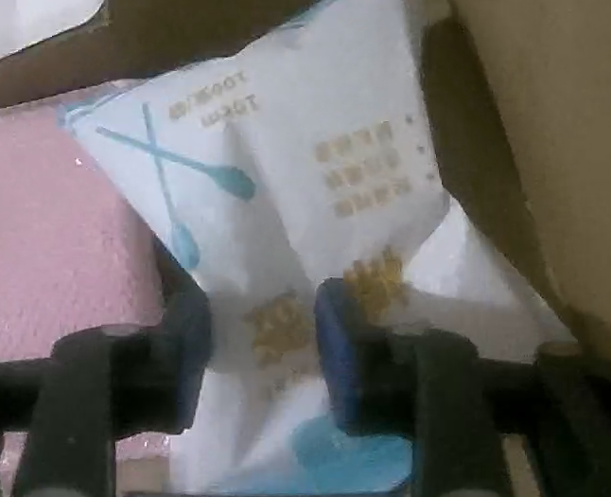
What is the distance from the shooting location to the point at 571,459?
2.90 inches

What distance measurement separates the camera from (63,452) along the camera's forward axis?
0.226 ft

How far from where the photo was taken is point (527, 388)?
0.088 m

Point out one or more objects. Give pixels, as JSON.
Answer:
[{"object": "cardboard box", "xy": [584, 2]}, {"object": "white-and-blue soft pack", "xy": [301, 161]}, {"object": "pink pack", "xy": [18, 219]}]

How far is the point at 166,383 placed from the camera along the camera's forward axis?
9.3 cm

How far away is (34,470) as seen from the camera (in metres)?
0.066
